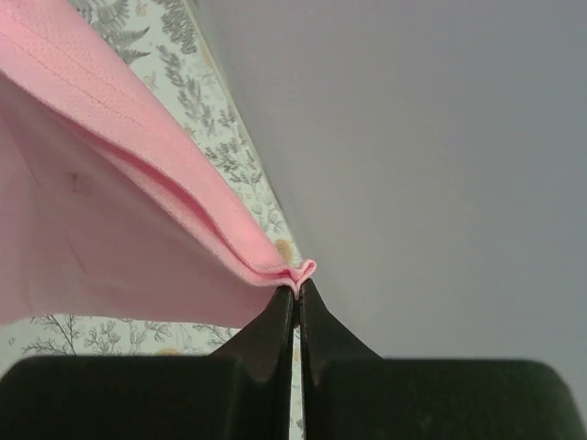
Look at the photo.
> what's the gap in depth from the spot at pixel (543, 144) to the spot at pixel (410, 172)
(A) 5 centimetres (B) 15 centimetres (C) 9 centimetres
(C) 9 centimetres
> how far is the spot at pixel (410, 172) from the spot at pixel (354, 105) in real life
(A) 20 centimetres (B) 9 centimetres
(B) 9 centimetres
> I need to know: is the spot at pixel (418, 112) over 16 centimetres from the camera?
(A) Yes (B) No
(A) Yes
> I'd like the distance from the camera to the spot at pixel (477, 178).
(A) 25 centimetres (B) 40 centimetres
(B) 40 centimetres
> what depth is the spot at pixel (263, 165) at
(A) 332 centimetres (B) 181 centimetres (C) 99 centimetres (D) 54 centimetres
(D) 54 centimetres
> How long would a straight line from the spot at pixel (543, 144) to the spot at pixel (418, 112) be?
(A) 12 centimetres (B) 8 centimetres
(A) 12 centimetres
